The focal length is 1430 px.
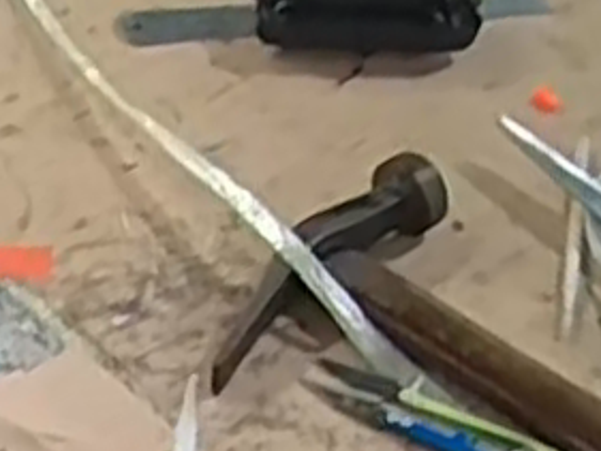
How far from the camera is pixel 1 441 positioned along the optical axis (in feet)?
1.56

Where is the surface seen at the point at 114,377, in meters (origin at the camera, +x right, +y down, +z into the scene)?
(-0.066, 0.054, 0.506)

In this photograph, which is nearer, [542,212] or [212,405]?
[212,405]

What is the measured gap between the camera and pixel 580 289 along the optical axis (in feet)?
1.98

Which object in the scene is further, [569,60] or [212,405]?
[569,60]

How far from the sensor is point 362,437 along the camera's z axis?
0.53 m

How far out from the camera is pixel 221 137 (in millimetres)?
648

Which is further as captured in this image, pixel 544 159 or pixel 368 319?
pixel 544 159

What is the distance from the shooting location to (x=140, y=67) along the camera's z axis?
67.5 cm

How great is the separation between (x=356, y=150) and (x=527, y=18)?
0.395ft

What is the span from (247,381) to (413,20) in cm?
24.7

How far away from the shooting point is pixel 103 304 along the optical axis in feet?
1.85

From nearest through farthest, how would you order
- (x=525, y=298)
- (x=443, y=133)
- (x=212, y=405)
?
(x=212, y=405) → (x=525, y=298) → (x=443, y=133)

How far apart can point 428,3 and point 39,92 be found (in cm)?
19.9

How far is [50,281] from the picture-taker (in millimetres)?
557

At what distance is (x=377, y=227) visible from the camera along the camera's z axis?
586 millimetres

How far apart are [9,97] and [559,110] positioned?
0.26 metres

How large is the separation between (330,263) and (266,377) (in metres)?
0.05

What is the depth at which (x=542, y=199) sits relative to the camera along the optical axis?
2.088 feet

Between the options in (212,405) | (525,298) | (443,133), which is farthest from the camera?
(443,133)

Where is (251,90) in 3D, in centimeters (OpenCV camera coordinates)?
(-2.3, -6.4, 67.8)

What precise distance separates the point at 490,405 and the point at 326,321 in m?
0.07

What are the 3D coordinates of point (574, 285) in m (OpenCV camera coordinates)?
(0.113, 0.025, 0.603)
